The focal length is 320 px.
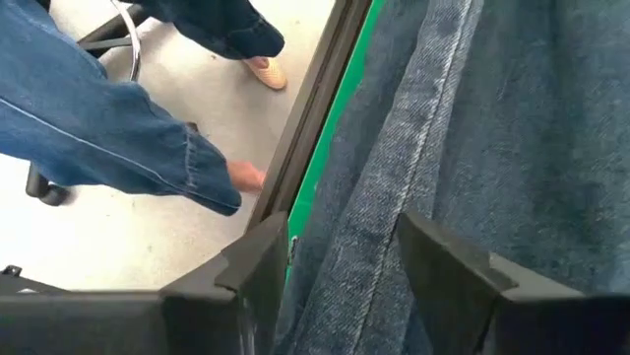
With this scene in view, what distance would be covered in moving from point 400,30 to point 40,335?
158 millimetres

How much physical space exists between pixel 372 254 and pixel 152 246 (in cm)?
100.0

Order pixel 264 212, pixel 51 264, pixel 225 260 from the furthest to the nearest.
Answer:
pixel 51 264, pixel 264 212, pixel 225 260

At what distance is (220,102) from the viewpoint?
0.96 meters

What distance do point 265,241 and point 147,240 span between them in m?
1.01

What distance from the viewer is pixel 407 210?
0.345 ft

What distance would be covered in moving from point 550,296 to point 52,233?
1.19 m

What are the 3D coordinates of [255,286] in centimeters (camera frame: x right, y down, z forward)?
(-1.2, 2.3, 6.7)

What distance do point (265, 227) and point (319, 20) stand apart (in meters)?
1.03

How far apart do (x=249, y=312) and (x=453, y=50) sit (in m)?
0.11

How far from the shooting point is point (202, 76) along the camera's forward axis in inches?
37.89

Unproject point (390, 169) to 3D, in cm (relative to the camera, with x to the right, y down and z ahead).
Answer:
(2.6, -0.3, 11.0)

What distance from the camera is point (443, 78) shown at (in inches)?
4.43

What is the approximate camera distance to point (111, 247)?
0.94 metres

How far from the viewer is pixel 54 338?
0.03 metres

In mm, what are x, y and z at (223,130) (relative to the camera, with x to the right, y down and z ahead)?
(-273, -144, 957)

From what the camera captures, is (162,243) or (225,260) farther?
(162,243)

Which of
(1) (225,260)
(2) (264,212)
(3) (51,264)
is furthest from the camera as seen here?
(3) (51,264)

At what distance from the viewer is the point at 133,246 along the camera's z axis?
942mm

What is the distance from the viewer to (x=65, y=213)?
0.93 m

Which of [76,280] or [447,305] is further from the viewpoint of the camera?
[76,280]

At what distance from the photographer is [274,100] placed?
3.187ft

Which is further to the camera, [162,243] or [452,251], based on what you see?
[162,243]
